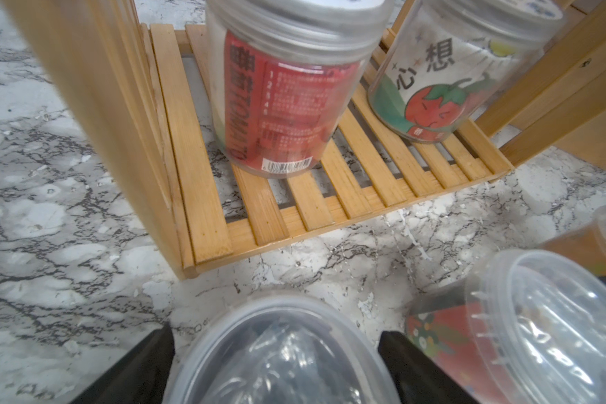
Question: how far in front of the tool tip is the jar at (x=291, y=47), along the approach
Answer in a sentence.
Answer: The approach depth from the fingertips to the jar at (x=291, y=47) is about 0.039m.

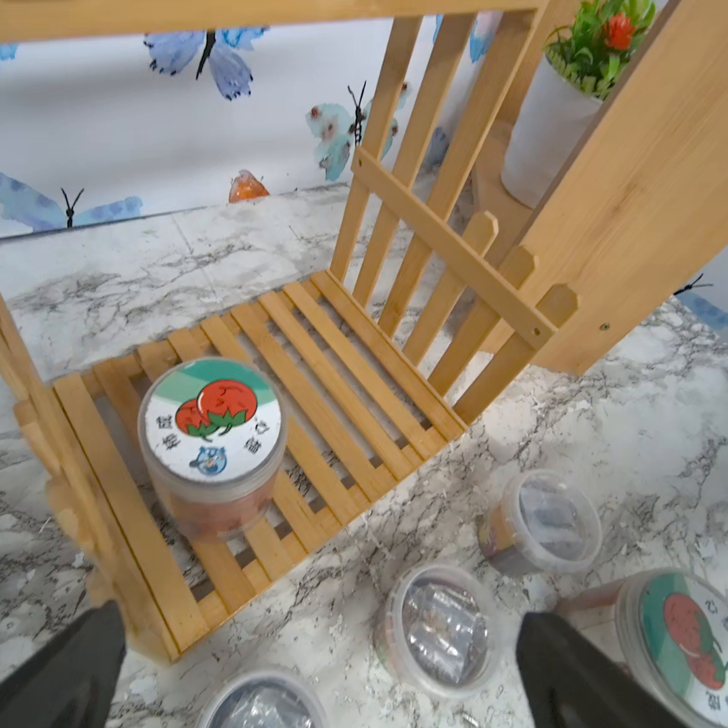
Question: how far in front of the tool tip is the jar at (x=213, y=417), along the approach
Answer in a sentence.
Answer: The approach depth from the fingertips to the jar at (x=213, y=417) is about 0.144m.

